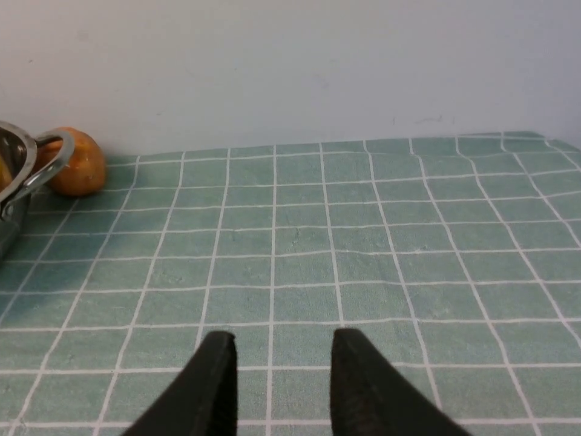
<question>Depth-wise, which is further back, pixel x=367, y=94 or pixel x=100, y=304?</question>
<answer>pixel x=367, y=94</answer>
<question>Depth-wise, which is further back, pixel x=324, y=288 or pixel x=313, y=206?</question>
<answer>pixel x=313, y=206</answer>
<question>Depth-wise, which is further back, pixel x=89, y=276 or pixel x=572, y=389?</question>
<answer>pixel x=89, y=276</answer>
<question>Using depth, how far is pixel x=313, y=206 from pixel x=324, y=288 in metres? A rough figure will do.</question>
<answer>about 0.12 metres</answer>
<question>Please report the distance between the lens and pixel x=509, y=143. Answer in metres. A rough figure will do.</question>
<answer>about 0.59 metres</answer>
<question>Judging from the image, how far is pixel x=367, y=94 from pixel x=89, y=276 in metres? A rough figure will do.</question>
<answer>about 0.33 metres</answer>
